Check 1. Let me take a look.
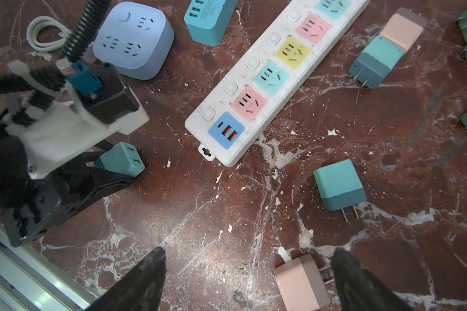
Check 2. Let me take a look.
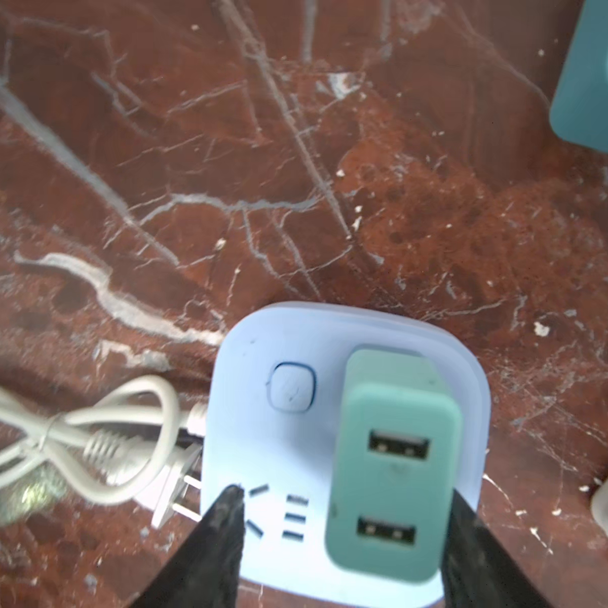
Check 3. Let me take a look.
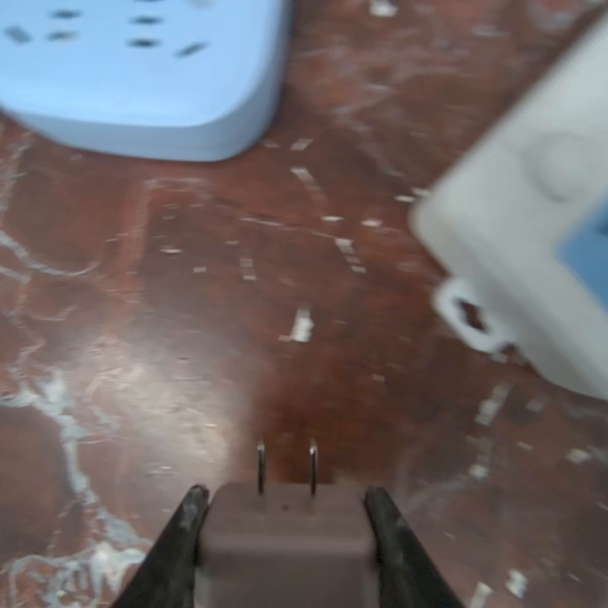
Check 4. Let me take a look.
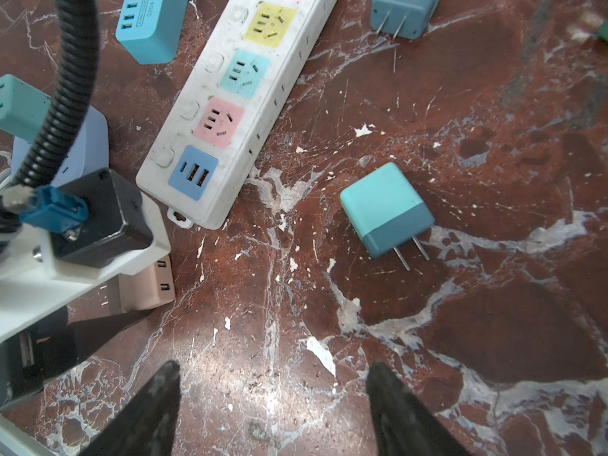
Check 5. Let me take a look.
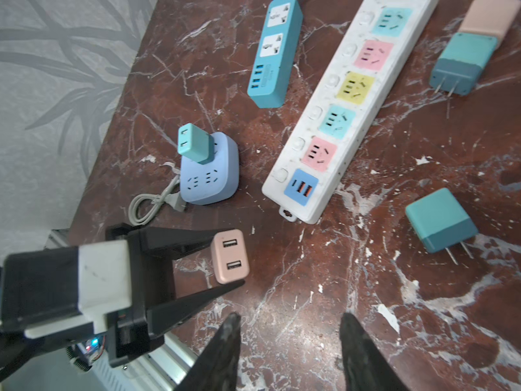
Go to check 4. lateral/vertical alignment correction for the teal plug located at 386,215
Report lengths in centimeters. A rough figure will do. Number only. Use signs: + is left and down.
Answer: [-8, -2]
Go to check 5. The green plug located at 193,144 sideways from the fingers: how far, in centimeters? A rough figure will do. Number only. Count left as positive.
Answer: 12
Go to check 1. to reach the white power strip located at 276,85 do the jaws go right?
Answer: yes
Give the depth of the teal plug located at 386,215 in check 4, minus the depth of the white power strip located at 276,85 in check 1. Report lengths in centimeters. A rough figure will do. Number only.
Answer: -6
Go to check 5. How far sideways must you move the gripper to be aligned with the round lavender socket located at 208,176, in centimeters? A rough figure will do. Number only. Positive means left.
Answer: 12
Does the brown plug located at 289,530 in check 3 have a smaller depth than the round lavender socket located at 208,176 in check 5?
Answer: yes
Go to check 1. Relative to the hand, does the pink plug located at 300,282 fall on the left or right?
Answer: right
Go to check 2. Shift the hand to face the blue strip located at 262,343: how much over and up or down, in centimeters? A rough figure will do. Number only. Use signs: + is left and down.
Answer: [2, -2]
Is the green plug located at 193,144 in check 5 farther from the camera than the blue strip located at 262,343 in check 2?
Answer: yes
